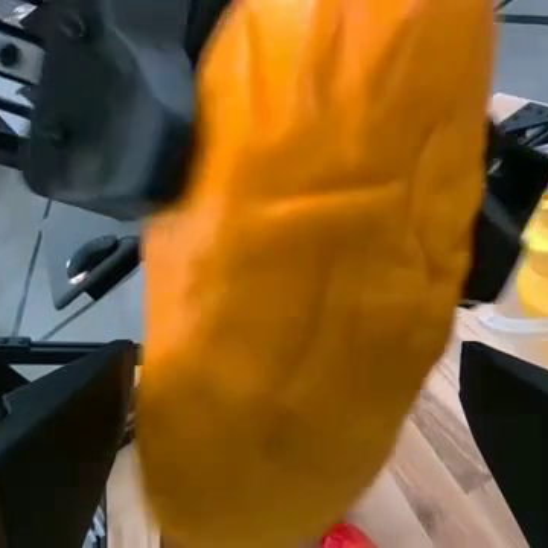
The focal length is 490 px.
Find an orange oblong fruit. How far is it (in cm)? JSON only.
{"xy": [308, 245], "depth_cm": 7.4}
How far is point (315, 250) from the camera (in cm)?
7.5
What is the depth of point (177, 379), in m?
0.085
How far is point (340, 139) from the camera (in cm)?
7.2
